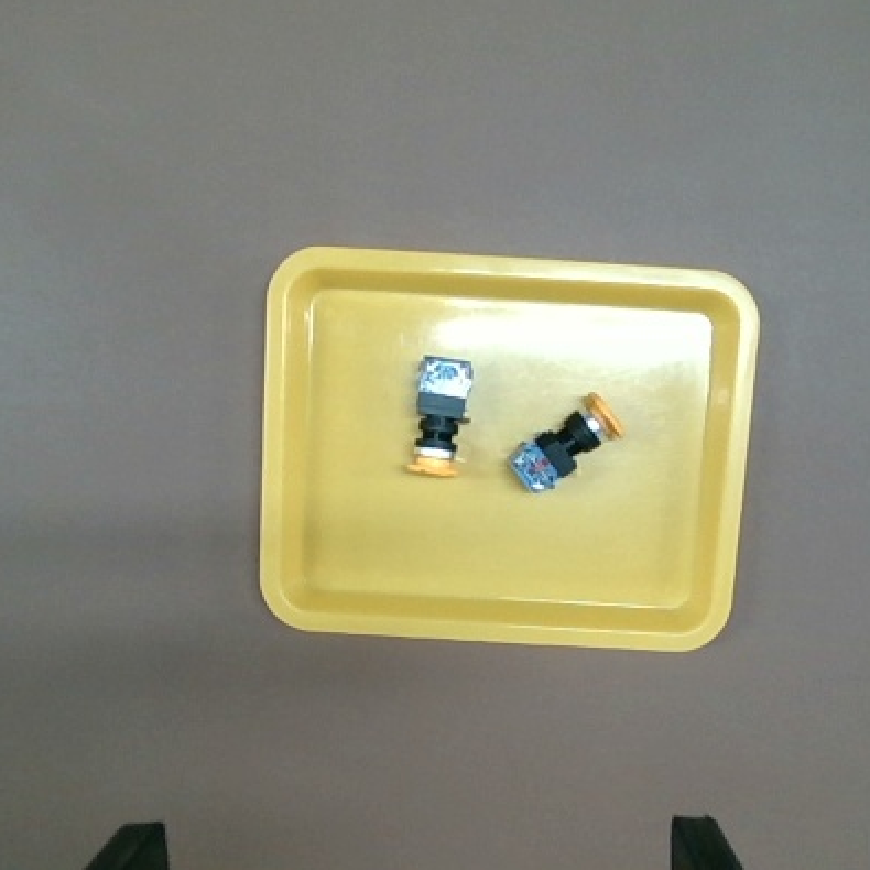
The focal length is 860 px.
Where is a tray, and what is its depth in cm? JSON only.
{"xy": [615, 558], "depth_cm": 62.3}
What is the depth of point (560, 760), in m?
0.643
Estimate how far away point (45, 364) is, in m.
0.607
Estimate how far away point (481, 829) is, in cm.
65.1
